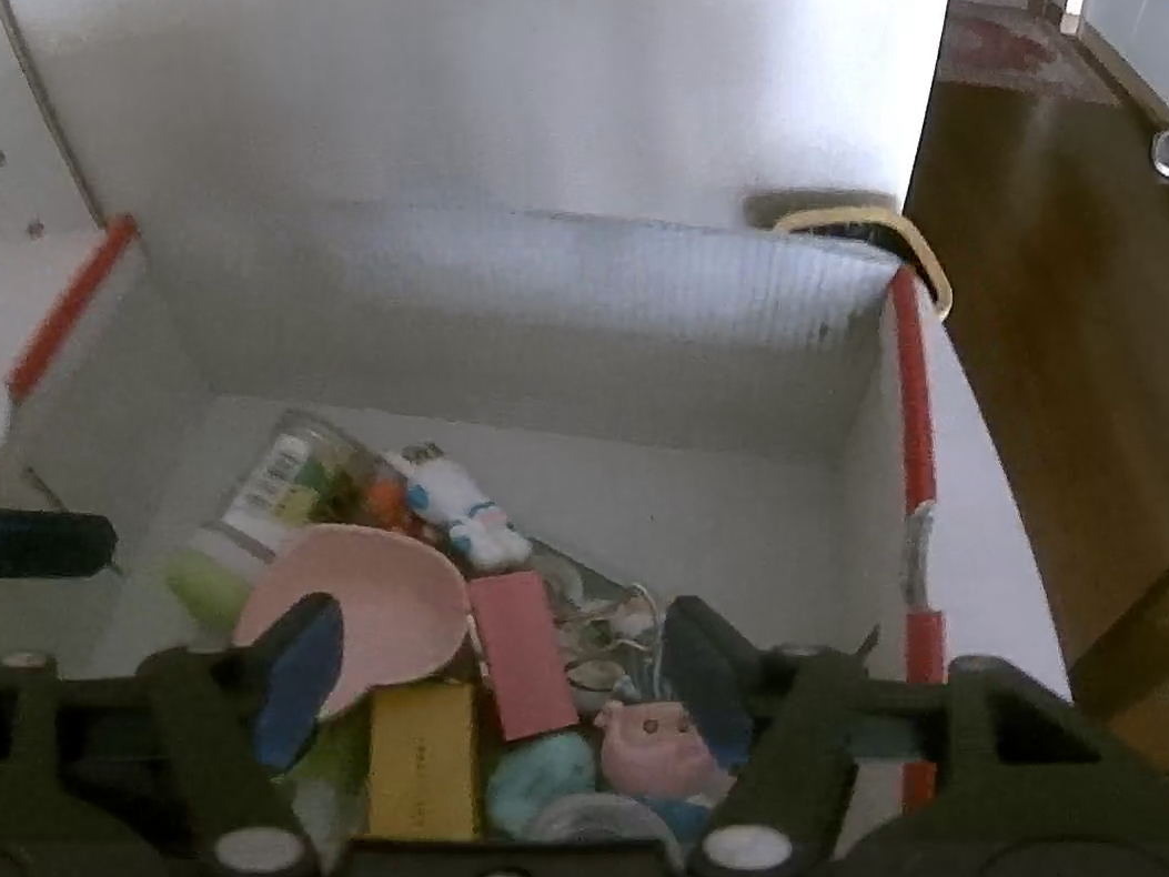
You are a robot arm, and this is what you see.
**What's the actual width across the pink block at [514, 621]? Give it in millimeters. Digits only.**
20

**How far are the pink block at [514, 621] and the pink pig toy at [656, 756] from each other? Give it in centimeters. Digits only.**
6

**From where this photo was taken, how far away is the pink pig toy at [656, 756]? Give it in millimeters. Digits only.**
204

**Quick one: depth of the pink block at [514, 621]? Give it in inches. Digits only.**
9

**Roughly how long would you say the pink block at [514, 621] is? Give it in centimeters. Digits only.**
5

